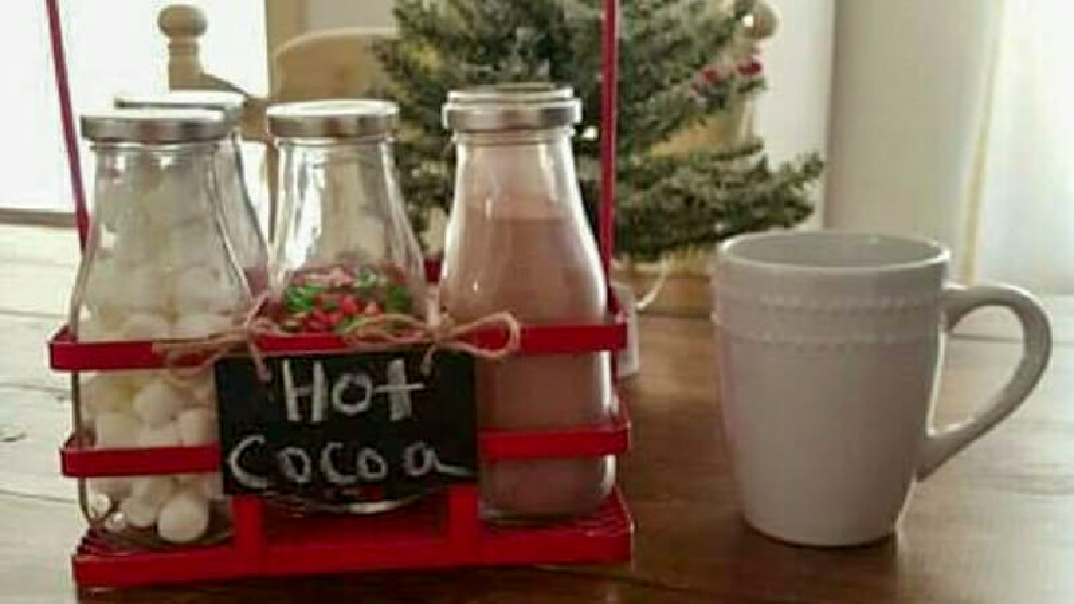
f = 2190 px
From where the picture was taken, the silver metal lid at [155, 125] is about 70.9 cm away.
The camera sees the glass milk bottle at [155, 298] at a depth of 72.0 cm.
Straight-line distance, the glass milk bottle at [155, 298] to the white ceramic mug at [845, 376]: 22.8 cm.
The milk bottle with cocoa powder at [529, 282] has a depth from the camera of 72.3 cm.
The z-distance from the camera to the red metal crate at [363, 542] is 71.6 cm.
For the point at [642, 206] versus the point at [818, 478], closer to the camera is the point at [818, 478].
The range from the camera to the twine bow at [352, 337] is 70.0 cm.
